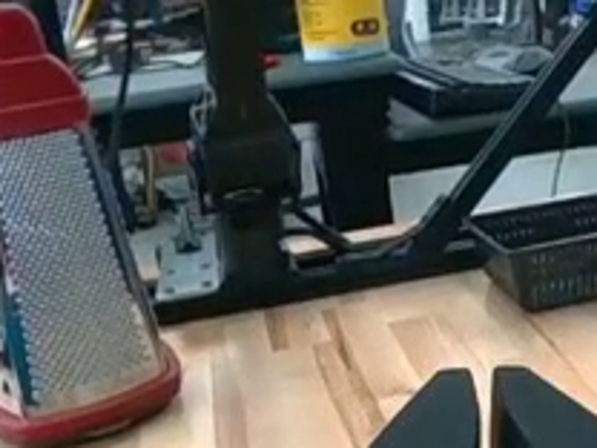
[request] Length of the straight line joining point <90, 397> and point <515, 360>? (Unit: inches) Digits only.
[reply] 10.5
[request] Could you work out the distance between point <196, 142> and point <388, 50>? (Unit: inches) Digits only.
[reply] 20.0
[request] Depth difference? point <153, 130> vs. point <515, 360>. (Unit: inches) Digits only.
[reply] 20.4
